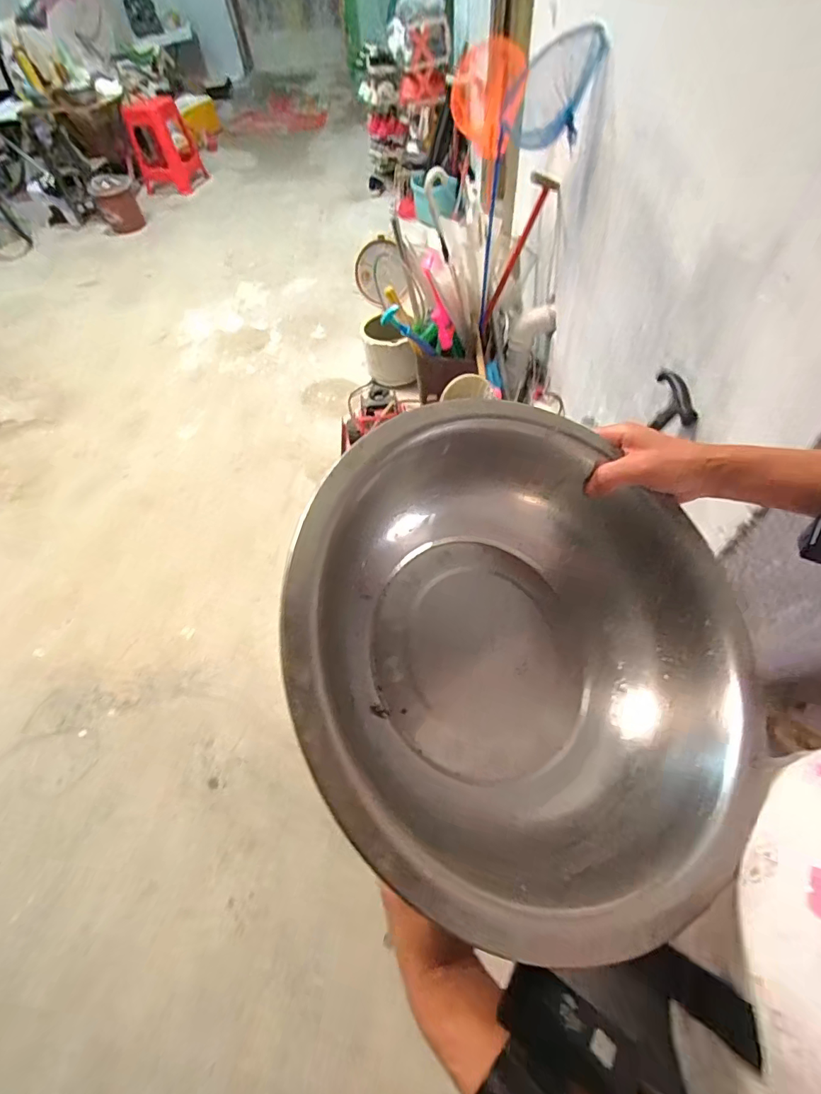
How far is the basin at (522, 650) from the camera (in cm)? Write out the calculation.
Opposite edges: (529, 405), (529, 964)
Physical size ≈ 43.5 cm
Apparent size = 964 − 405 = 559 px
Focal length ≈ 470 px
Distance from the camera = focal length × physical size ÷ apparent size = 470 × 43.5 ÷ 559 = 36.6 cm
